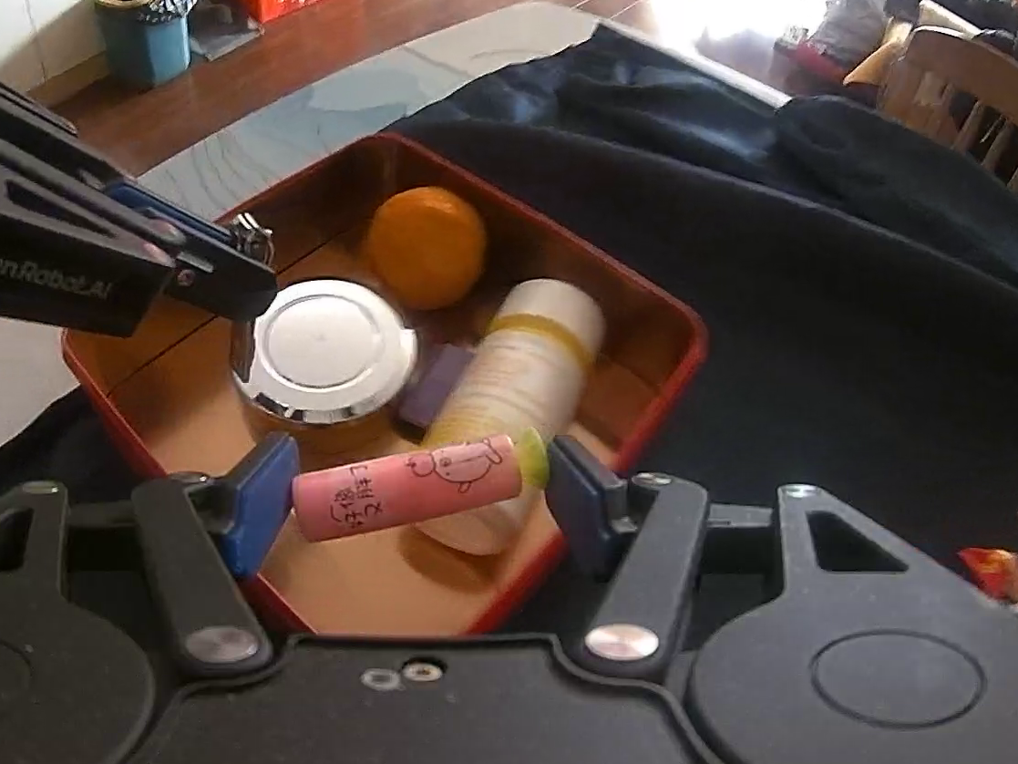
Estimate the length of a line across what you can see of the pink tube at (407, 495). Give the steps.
True size ~ 1.5 cm
Edges: (399, 454), (413, 524)
Size in pixels = sqrt((413 - 399)**2 + (524 - 454)**2) = 71 px
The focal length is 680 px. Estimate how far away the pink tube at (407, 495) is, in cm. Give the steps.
Depth = focal length * true size / size in pixels = 680 * 1.5 / 71 = 14.4 cm
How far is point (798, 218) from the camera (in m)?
0.324
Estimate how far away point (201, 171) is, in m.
0.394
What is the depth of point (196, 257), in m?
0.169
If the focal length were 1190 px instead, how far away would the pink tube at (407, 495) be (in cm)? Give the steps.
Depth = focal length * true size / size in pixels = 1190 * 1.5 / 71 = 25.1 cm
